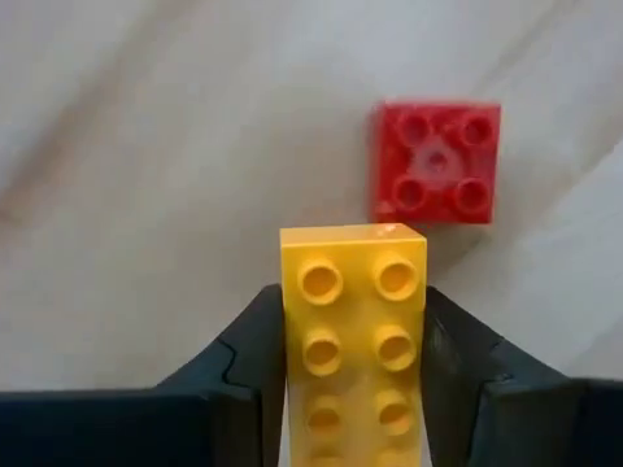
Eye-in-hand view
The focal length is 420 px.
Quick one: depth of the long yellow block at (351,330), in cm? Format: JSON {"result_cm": 9.1}
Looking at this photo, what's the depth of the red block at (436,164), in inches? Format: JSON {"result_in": 4.3}
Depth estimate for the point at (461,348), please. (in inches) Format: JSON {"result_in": 2.8}
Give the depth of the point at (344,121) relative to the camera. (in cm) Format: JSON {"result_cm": 12.9}
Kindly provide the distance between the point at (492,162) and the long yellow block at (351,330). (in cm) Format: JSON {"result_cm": 5.8}
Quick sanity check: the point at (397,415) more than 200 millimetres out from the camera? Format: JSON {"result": false}
